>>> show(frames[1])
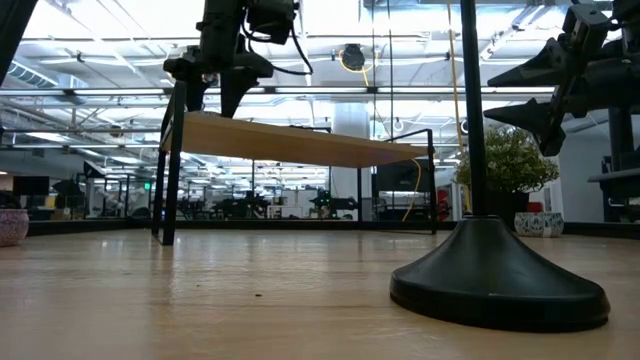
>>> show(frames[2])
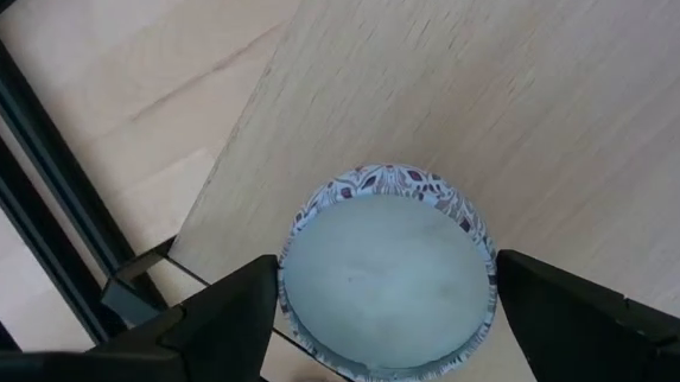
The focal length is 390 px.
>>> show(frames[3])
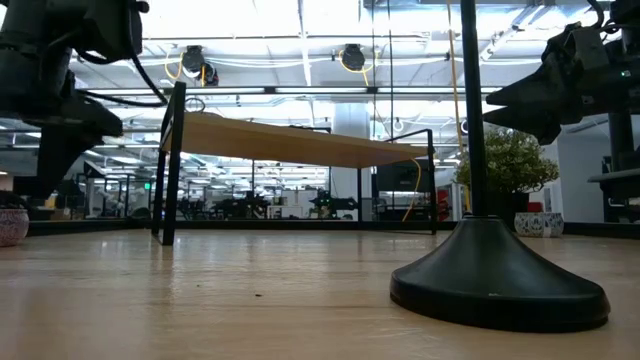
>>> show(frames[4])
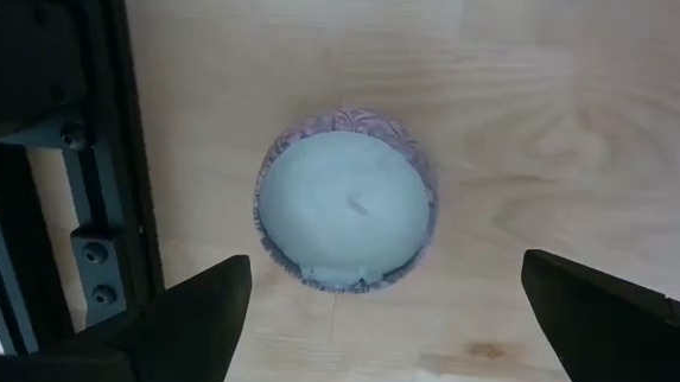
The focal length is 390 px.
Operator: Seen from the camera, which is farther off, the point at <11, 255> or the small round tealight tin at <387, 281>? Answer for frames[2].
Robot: The point at <11, 255>
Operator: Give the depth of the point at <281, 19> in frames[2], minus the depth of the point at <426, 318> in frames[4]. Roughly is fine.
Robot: 8 centimeters
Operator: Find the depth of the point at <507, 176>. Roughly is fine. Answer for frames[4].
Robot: 15 centimeters
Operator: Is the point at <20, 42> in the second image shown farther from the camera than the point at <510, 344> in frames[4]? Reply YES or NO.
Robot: YES
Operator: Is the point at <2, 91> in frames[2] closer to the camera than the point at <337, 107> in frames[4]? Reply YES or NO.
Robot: NO
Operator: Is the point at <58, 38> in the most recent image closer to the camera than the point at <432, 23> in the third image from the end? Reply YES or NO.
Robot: YES
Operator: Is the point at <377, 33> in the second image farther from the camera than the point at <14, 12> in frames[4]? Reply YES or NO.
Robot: YES
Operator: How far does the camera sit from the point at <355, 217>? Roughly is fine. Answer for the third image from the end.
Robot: 10 centimeters
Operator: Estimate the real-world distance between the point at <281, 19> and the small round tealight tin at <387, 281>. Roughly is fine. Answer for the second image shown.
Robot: 22 centimeters
